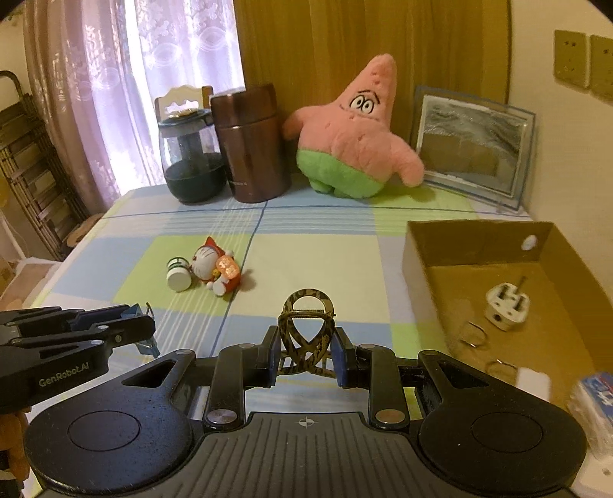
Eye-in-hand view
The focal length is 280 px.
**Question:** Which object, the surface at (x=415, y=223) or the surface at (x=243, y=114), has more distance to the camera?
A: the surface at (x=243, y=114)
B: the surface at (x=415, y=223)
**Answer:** A: the surface at (x=243, y=114)

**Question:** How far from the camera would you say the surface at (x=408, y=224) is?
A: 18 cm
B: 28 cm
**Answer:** B: 28 cm

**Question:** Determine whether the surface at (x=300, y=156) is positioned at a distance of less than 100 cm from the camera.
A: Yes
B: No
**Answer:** A: Yes

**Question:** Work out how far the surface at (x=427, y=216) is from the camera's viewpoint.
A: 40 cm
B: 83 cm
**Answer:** A: 40 cm

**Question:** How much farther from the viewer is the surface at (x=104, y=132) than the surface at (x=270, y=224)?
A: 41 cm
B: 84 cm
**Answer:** B: 84 cm

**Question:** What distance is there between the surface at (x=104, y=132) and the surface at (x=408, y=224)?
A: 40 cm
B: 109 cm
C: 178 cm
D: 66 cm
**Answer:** C: 178 cm

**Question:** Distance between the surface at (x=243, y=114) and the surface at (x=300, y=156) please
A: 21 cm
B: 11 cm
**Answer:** B: 11 cm

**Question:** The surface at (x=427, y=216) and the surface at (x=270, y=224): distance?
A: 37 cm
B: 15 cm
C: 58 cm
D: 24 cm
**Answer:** D: 24 cm

